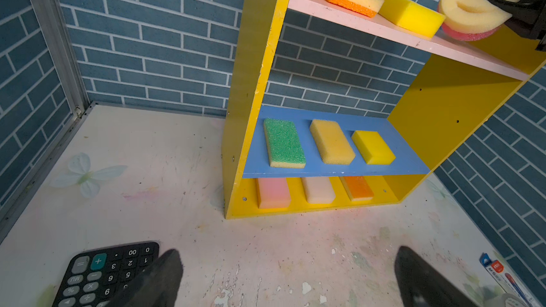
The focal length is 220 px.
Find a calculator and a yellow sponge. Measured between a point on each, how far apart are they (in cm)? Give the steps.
Calculator: pixel (101, 271), depth ≈ 33.2 cm
Yellow sponge: pixel (336, 150), depth ≈ 45.7 cm
Difference across the image ≈ 42.0 cm
Depth difference = 45.7 - 33.2 = 12.5 cm
Distance = √(difference across the image² + depth difference²) = √(42.0² + 12.5²) = 43.8 cm
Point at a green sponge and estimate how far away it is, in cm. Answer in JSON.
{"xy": [286, 155], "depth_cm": 41.2}
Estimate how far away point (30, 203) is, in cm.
38.2
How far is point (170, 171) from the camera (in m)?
0.503
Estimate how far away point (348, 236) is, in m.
0.523
